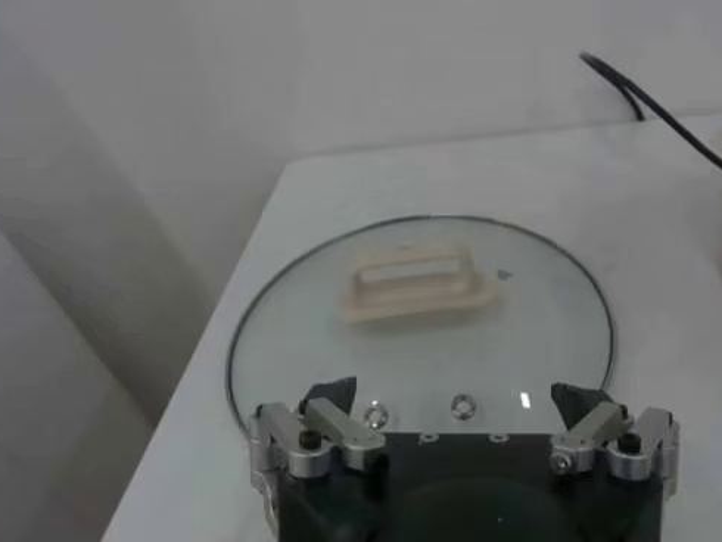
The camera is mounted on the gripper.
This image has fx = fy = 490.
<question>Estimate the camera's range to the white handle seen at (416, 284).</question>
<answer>33.2 cm.</answer>
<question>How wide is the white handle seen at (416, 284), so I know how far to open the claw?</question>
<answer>4.4 cm.</answer>
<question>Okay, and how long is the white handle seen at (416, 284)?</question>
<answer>9.5 cm.</answer>
